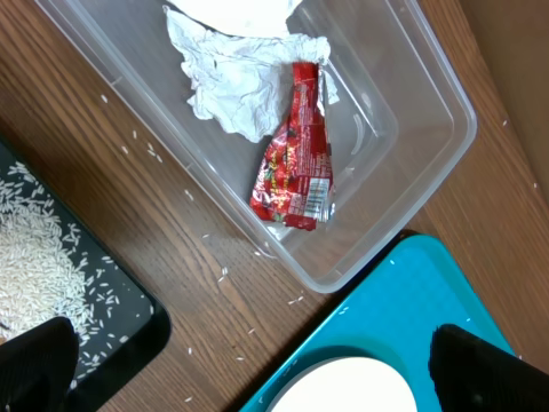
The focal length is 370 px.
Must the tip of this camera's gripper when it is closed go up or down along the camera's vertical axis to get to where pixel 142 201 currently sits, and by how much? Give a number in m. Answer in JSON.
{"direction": "up", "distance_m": 0.037}

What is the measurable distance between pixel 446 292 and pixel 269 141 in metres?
0.272

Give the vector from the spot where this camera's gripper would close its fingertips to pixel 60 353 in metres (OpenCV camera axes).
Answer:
(-0.045, 0.001, -0.010)

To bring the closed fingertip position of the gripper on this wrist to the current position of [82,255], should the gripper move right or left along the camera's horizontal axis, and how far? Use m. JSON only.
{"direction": "left", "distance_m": 0.140}

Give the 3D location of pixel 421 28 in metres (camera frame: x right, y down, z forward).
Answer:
(0.103, -0.125, 0.266)

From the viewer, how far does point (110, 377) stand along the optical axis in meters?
0.279

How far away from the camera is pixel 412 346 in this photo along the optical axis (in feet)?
1.360

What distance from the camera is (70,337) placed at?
0.299ft

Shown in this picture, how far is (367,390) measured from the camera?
38.9 cm

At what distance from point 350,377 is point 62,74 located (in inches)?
14.71

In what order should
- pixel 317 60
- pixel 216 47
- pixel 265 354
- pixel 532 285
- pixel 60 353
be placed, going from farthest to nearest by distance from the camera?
pixel 532 285
pixel 265 354
pixel 317 60
pixel 216 47
pixel 60 353

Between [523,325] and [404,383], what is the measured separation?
0.207 meters

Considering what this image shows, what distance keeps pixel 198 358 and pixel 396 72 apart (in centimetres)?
29.6

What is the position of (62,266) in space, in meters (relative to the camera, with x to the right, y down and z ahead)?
(-0.159, 0.045, 0.269)

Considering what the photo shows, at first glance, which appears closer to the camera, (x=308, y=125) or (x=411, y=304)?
(x=308, y=125)

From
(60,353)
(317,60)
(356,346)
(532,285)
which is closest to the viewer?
(60,353)

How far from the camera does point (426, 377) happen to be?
0.426 metres

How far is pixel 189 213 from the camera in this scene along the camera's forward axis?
0.309 metres

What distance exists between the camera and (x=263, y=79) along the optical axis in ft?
1.006

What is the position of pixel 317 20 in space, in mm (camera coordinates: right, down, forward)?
(38, -166, 334)

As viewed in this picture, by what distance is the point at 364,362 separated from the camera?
378 mm

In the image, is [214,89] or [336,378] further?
[336,378]

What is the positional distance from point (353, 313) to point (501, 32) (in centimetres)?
33.2

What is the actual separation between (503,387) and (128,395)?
1.006 ft

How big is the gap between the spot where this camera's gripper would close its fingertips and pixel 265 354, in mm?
273

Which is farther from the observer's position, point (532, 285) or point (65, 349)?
point (532, 285)

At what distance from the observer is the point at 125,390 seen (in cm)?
29.7
